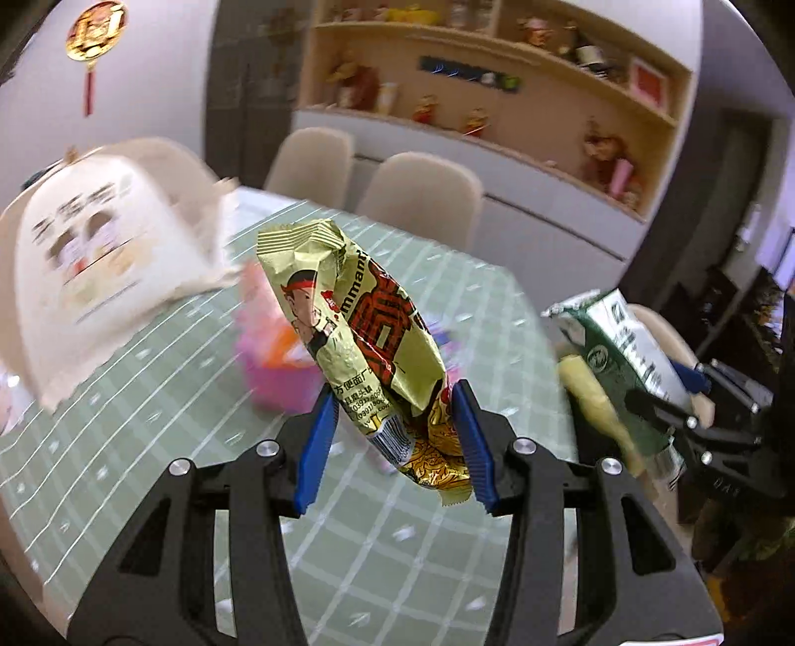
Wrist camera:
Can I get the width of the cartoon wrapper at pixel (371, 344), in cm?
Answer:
4.3 cm
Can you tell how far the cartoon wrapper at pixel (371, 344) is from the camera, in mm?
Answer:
119 mm
